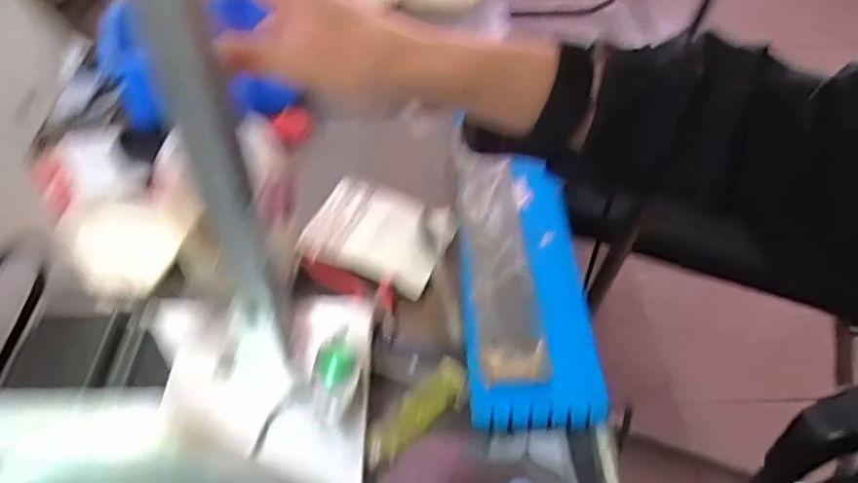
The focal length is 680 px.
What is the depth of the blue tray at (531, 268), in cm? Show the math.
Edge pixels: (519, 154), (541, 429)
True size ≈ 19.7 cm
Size in the image = √((541 - 519)² + (429 - 154)²) = 276 px
Distance from the camera = focal length × true size / size in the image = 680 × 19.7 / 276 = 48.5 cm
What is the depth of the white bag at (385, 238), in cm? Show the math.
Edge pixels: (319, 208), (441, 257)
True size ≈ 9.8 cm
Size in the image = √((441 - 319)² + (257 - 208)²) = 131 px
Distance from the camera = focal length × true size / size in the image = 680 × 9.8 / 131 = 50.9 cm
